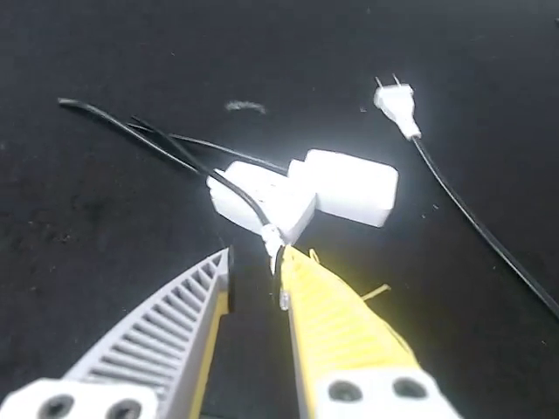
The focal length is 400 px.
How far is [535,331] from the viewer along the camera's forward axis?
0.596 feet

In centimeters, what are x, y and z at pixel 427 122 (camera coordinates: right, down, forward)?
(10.3, -5.3, 26.0)

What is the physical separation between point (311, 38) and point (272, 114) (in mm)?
93

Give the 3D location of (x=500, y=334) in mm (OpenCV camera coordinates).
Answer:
(104, 59, 181)

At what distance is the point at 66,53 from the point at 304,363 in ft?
0.966

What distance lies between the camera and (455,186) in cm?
23.0

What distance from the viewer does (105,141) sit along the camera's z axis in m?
0.240

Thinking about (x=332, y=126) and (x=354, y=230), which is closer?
(x=354, y=230)

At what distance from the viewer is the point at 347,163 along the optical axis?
0.692 feet

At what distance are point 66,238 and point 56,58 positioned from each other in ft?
0.521

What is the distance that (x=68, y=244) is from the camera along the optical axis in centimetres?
19.9

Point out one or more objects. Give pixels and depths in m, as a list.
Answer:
- loose plug [272, 236]: 0.180 m

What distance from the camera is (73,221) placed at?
0.207m

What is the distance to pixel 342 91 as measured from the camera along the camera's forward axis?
277mm

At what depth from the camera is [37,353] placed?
0.169 m

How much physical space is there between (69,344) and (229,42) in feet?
0.772

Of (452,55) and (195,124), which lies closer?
(195,124)

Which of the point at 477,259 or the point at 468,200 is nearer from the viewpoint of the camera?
the point at 477,259
